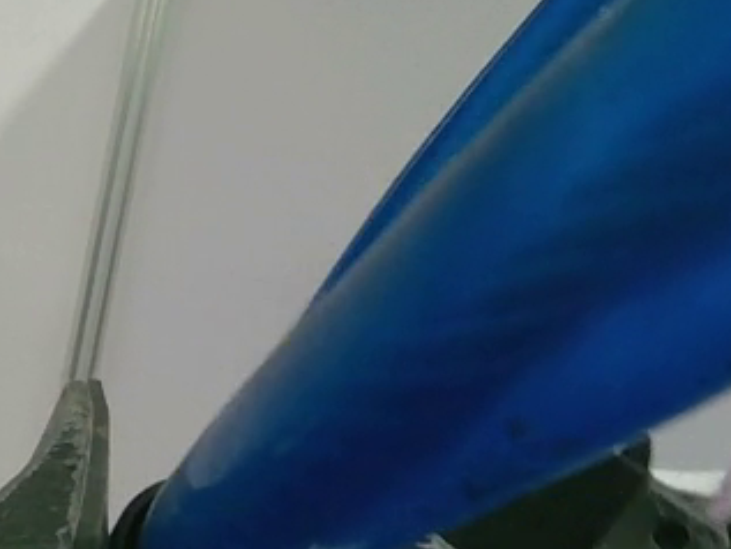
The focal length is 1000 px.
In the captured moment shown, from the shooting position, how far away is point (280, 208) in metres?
1.055

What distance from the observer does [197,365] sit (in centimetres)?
106.8

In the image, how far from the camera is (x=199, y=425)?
1.057 metres

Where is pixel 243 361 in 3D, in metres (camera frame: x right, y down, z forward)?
(-0.131, 0.091, 1.043)

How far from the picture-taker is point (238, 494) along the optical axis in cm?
8.1

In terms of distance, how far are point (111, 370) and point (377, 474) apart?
3.569 feet

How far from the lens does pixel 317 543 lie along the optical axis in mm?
79

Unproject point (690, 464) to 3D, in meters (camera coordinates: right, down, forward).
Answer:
(0.260, 0.155, 0.860)

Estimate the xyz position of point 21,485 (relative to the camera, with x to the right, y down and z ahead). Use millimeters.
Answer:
(-34, 21, 96)

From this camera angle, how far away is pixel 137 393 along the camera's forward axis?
1.096 m

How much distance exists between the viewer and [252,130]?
108.5cm

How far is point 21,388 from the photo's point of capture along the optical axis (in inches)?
41.55

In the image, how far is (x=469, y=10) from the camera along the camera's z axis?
99.7 centimetres
